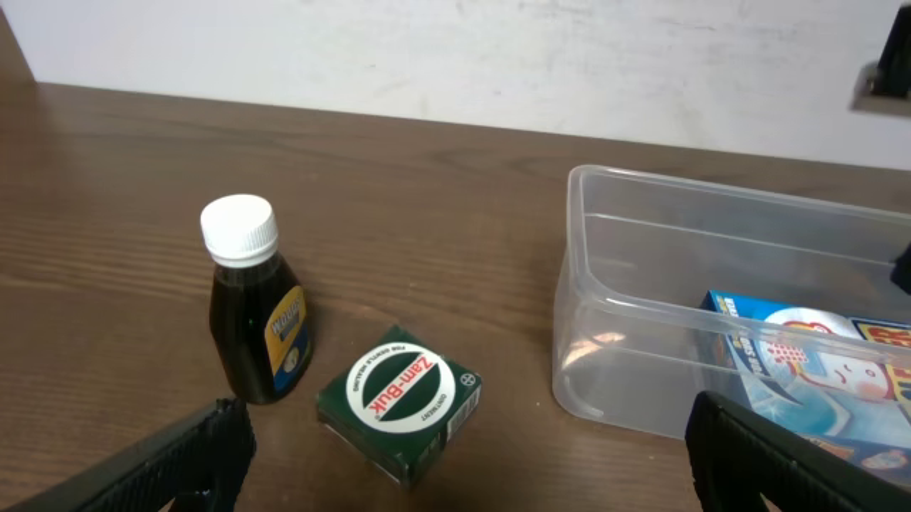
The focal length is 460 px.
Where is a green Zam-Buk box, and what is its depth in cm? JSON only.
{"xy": [402, 401], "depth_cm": 23.2}
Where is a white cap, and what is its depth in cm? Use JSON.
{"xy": [239, 229], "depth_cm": 19.8}
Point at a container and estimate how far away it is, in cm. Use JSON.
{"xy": [625, 270], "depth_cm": 32.6}
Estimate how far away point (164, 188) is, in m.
0.41
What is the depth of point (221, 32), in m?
0.53
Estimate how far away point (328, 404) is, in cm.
23.0
